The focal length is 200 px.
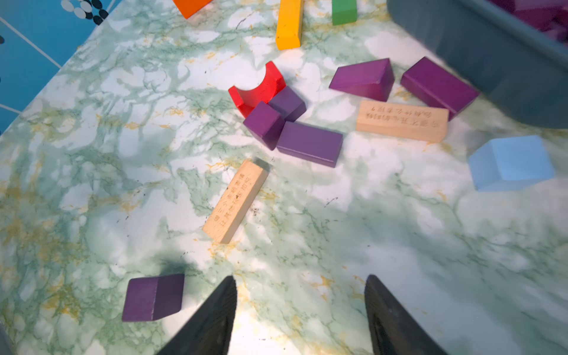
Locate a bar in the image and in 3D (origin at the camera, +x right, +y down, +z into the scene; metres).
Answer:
(436, 85), at (0.133, -0.077, 0.187)

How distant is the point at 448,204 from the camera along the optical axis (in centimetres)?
16.6

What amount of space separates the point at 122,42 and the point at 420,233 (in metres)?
0.532

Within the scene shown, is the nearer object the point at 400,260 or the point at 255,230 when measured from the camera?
the point at 400,260

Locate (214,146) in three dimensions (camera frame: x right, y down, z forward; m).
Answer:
(-0.095, -0.031, 0.236)

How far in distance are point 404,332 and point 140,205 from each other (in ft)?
0.904

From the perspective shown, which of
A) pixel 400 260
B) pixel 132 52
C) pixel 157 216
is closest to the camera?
pixel 400 260

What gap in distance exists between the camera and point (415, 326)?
0.065m

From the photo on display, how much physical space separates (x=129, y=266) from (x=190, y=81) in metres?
0.228

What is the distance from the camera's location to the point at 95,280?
0.216 m

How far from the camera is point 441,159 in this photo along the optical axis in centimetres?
17.8

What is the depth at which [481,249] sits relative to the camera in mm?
151

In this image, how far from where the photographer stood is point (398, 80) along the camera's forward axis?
0.213 meters

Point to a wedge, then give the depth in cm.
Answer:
(365, 77), 20.0 cm

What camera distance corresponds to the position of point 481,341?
0.443ft

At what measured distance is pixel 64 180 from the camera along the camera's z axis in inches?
11.08

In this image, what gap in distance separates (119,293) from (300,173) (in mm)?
221

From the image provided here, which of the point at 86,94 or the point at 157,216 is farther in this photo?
the point at 86,94

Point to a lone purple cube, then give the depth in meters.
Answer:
(153, 296), 0.164 meters

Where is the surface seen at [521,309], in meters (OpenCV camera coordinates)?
(0.156, 0.088, 0.136)

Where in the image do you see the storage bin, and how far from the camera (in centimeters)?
(491, 46), 14.9 centimeters
